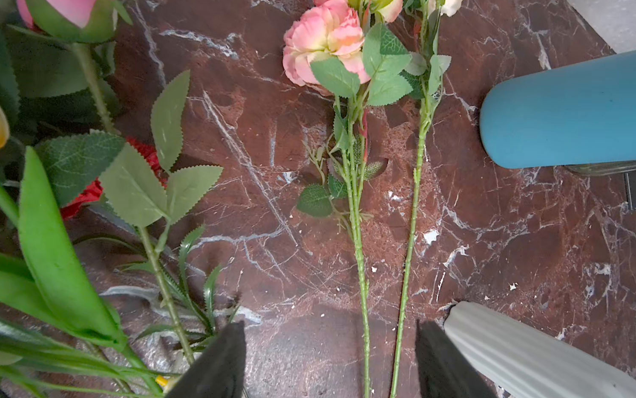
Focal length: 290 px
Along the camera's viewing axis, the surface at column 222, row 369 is 81 millimetres out.
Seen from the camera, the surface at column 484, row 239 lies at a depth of 350 millimetres.
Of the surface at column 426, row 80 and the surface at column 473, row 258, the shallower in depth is the surface at column 426, row 80.
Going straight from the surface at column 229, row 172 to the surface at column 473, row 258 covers 296 millimetres.
